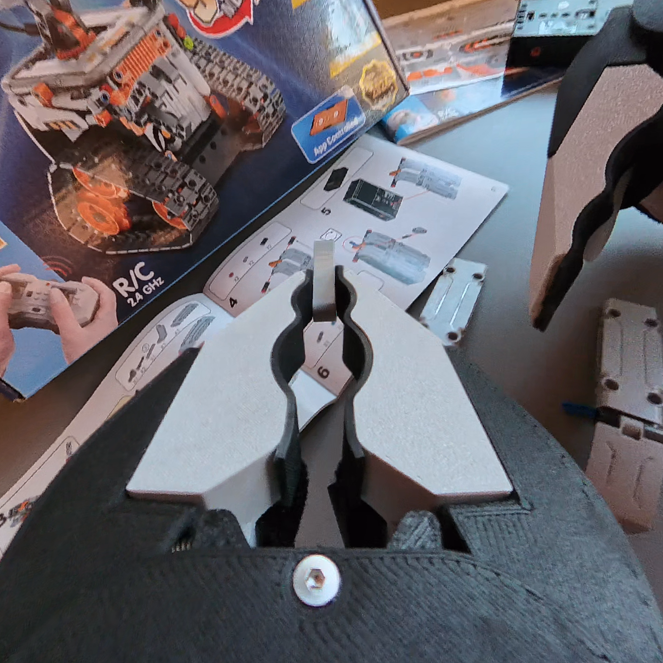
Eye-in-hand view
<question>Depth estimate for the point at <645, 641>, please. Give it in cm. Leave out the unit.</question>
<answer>5.1</answer>
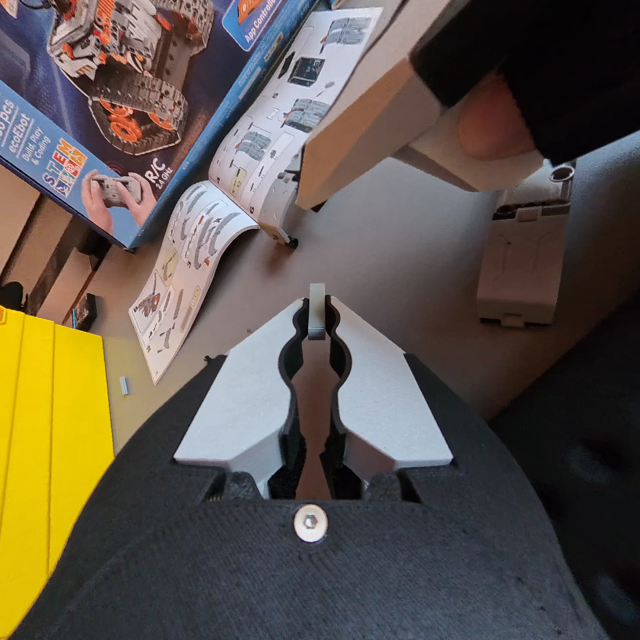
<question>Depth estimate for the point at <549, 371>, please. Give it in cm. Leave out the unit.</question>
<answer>10.3</answer>
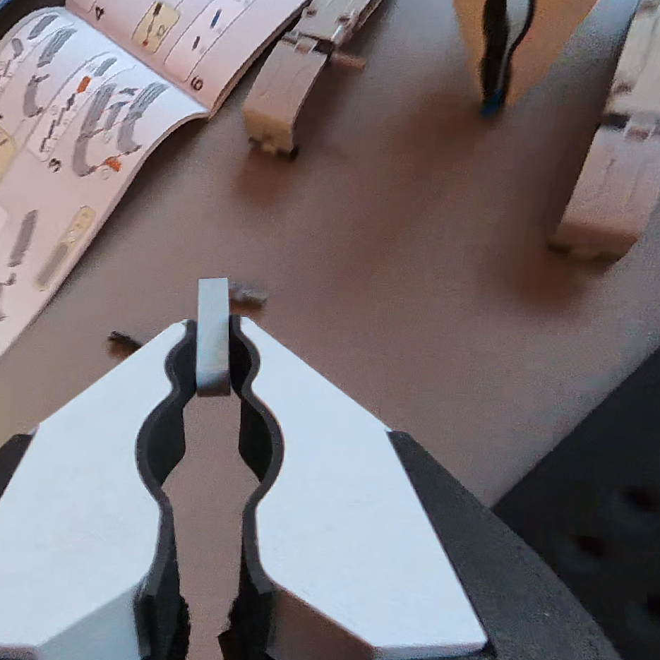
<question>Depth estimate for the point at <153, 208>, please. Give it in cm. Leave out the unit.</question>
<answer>27.0</answer>
